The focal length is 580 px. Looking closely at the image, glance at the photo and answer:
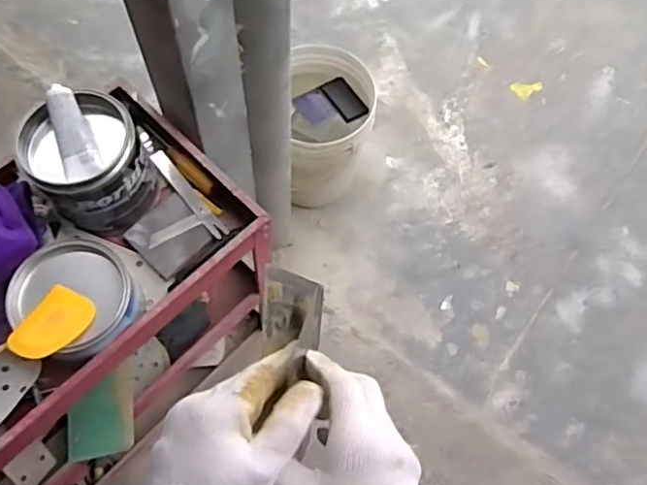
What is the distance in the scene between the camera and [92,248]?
78.3 centimetres

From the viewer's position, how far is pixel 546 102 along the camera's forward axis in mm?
1845

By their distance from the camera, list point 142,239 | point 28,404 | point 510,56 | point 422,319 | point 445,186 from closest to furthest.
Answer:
point 28,404 < point 142,239 < point 422,319 < point 445,186 < point 510,56

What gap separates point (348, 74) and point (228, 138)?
0.619m

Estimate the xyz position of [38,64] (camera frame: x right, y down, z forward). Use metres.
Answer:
(-0.898, -0.560, 1.833)

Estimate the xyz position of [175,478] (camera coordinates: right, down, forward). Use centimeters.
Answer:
(-8.9, 14.2, 34.8)

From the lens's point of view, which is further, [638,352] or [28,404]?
[638,352]

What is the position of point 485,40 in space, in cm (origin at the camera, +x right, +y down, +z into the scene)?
(53.8, -67.1, 193.2)

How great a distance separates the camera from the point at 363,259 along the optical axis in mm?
1633

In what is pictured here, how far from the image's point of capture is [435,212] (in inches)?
66.46

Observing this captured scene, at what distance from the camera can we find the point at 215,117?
0.894m

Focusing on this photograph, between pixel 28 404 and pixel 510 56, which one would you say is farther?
pixel 510 56

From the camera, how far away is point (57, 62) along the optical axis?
184.2 cm

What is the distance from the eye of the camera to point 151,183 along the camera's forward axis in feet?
2.870

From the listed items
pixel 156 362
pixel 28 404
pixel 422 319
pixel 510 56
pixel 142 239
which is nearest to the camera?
pixel 28 404

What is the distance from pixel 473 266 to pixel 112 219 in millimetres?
1063

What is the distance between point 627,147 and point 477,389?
895 mm

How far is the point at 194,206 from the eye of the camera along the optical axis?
89.1 cm

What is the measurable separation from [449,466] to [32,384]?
99.1 cm

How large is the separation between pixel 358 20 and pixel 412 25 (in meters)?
0.183

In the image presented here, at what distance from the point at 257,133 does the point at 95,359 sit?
0.494m

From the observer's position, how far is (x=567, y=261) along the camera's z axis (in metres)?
1.630

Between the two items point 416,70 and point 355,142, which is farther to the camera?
point 416,70
